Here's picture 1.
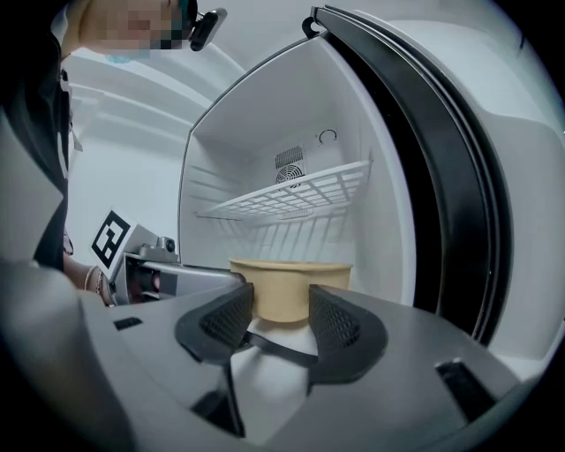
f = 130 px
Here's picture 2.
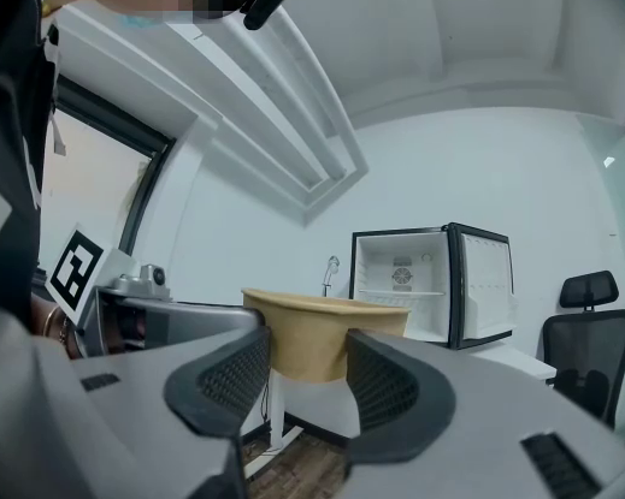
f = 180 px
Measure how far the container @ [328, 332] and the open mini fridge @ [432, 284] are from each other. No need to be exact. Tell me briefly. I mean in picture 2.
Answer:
Best guess: 0.90 meters.
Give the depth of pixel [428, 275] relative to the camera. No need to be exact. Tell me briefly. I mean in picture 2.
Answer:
Roughly 0.80 meters.
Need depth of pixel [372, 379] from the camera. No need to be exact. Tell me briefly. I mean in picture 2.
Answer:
Depth: 0.08 meters.
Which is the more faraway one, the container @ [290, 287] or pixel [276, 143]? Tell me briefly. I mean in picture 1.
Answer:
Pixel [276, 143] is deeper.
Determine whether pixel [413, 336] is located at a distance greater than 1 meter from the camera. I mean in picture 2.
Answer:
no
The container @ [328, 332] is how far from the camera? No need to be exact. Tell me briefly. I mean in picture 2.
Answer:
Somewhere near 0.11 meters.
